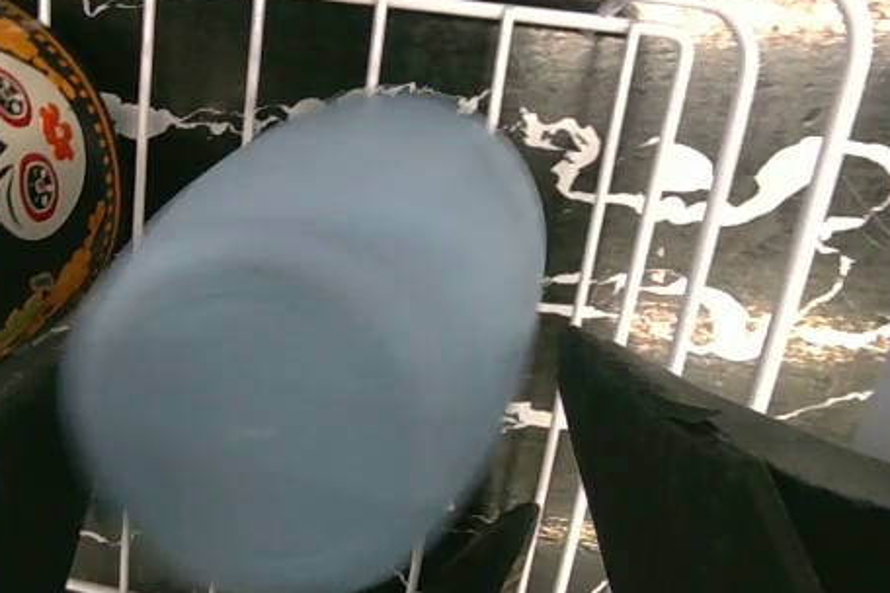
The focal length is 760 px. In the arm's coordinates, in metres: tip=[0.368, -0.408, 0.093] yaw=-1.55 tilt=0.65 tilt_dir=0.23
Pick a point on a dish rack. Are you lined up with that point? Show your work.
Dish rack: pixel (635, 8)
Going straight down, the gripper lands at: (340, 343)
Offset right in the image ≈ 0.064 m
Offset up in the image ≈ 0.070 m
Image right, in the arm's axes = (cos(yaw), sin(yaw)) = (cos(-1.55), sin(-1.55)) = (0.021, -1.000)
Image up, in the arm's axes = (-sin(yaw), cos(yaw)) = (1.000, 0.021)
Move = offset right × image right + offset up × image up = 0.064 × (0.021, -1.000) + 0.070 × (1.000, 0.021) = (0.071, -0.063) m
Goal = tip + move = (0.368, -0.408) + (0.071, -0.063) = (0.439, -0.471) m
Distance to move = √(0.071² + (-0.063)²) = 0.095 m
Lined up (within 0.02 m)? 0.095 ≥ 0.02, so no
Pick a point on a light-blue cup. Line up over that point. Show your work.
Light-blue cup: pixel (293, 373)
Going straight down, the gripper lands at: (340, 343)
Offset right in the image ≈ 0.002 m
Offset up in the image ≈ 0.016 m (measured parallel to the ground, though from here the point appears below the landing spot)
Image right, in the arm's axes = (cos(yaw), sin(yaw)) = (cos(-1.55), sin(-1.55)) = (0.021, -1.000)
Image up, in the arm's axes = (-sin(yaw), cos(yaw)) = (1.000, 0.021)
Move = offset right × image right + offset up × image up = 0.002 × (0.021, -1.000) + 0.016 × (1.000, 0.021) = (0.016, -0.002) m
Goal = tip + move = (0.368, -0.408) + (0.016, -0.002) = (0.384, -0.410) m
Distance to move = √(0.016² + (-0.002)²) = 0.016 m
Lined up before moving (within 0.02 m)? 0.016 < 0.02, so yes
